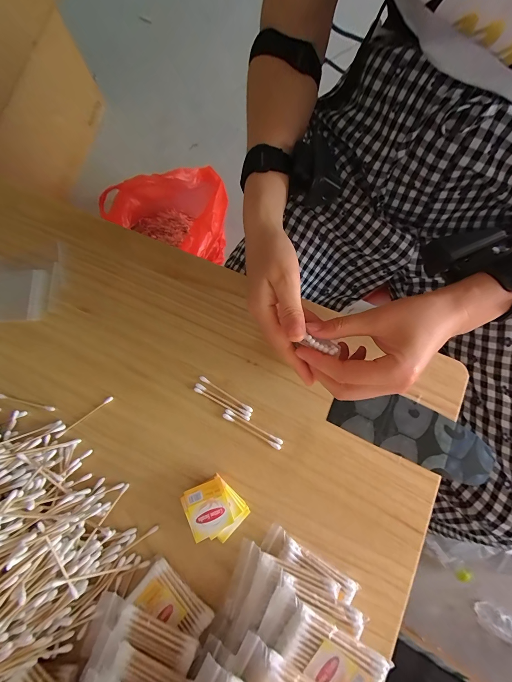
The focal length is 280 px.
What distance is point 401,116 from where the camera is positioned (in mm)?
285

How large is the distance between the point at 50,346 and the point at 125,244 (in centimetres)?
16.6

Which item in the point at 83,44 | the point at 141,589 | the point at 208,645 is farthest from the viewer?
the point at 83,44

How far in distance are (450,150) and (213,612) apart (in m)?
0.497

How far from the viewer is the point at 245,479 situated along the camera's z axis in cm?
29.8

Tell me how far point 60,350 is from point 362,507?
0.391m

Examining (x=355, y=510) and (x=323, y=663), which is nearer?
(x=323, y=663)

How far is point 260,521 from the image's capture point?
283 millimetres

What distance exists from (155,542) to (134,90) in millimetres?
1078

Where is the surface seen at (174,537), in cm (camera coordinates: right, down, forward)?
(-8.3, 20.0, 28.3)

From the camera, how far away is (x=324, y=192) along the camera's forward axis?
268 millimetres

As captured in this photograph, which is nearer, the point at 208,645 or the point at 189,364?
the point at 208,645

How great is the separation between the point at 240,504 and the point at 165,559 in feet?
0.294

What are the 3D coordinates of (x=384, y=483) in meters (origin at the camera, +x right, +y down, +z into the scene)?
(0.135, 0.150, 0.292)

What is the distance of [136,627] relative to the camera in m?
0.236

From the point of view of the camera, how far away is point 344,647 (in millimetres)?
207

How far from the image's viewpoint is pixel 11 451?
27.9 cm

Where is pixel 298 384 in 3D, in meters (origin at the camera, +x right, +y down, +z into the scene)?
(0.049, 0.050, 0.322)

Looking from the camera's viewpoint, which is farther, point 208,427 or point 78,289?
point 78,289

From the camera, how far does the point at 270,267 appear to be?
237 millimetres

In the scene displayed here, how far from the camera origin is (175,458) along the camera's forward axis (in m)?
0.304

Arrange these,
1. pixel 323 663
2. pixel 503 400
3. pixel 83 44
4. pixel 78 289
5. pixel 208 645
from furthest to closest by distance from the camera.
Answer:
pixel 83 44, pixel 78 289, pixel 503 400, pixel 208 645, pixel 323 663

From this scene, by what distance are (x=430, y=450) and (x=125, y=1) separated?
3.305 feet
